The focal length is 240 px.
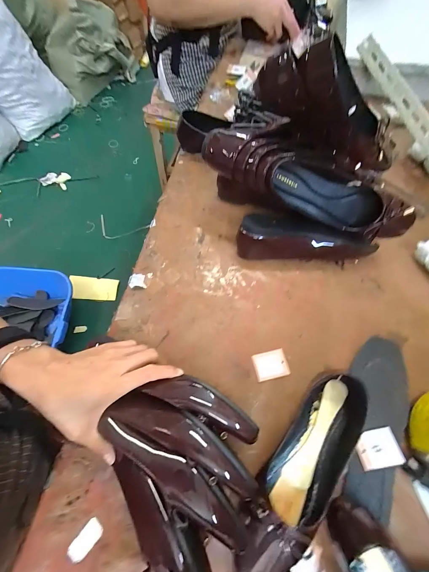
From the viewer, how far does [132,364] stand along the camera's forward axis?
0.899 ft

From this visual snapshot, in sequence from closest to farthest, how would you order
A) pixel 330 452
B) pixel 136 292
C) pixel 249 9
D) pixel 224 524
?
pixel 224 524
pixel 330 452
pixel 136 292
pixel 249 9

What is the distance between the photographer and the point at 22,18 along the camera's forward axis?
1534 mm

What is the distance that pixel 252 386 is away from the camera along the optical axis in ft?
1.17

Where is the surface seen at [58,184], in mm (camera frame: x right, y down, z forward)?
(-961, -624, 1447)

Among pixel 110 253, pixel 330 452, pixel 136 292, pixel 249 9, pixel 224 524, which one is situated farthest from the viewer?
pixel 110 253

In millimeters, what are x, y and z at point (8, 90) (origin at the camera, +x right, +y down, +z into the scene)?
(-1266, -1202, 1444)

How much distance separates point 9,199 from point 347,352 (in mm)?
1905

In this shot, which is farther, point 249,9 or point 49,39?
point 49,39

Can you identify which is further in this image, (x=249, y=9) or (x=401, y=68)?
(x=249, y=9)

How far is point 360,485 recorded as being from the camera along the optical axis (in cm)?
30.3

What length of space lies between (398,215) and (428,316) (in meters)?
0.19

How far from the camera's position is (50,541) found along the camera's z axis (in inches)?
11.10

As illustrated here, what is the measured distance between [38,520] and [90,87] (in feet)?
8.32

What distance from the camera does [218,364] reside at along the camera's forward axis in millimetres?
371

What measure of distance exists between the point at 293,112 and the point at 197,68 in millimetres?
548

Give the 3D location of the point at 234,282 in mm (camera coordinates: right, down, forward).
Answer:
(36, -6, 427)

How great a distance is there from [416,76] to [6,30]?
223.5cm

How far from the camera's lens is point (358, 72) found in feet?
1.88

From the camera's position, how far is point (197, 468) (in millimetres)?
244

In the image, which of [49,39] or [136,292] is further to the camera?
[49,39]

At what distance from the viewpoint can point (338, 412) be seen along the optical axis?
1.089 feet

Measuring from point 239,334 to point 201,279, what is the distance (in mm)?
119
